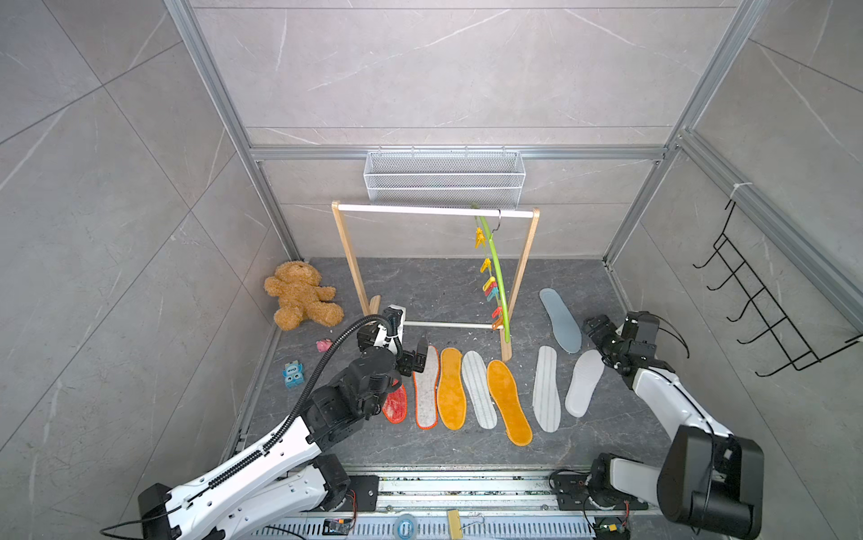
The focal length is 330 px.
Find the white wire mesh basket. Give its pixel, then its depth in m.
(478, 185), 0.955 m
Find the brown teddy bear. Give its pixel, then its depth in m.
(297, 287), 1.035 m
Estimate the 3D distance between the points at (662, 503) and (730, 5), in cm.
99.2
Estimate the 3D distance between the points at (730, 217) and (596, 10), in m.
0.552
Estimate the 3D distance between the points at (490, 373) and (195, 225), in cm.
82.9
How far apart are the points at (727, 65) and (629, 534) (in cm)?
108.6
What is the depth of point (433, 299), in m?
1.115
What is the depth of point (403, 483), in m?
0.773
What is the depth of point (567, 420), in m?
0.862
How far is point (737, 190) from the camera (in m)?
0.711
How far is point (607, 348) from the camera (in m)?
0.764
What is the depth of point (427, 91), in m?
0.822
